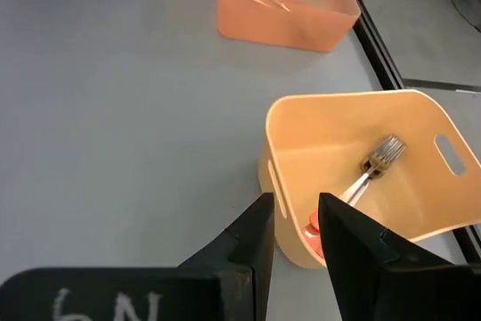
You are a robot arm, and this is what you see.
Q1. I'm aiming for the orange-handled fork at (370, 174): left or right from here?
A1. right

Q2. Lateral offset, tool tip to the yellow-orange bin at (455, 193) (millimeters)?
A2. 169 mm right

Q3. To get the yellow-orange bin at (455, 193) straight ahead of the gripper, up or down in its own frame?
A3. down

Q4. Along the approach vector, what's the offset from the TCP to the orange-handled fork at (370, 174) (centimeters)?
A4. 19.6 cm

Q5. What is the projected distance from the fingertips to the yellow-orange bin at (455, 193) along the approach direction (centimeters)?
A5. 16.2 cm

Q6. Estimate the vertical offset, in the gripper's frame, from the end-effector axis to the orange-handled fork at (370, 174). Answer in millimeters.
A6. 72 mm down

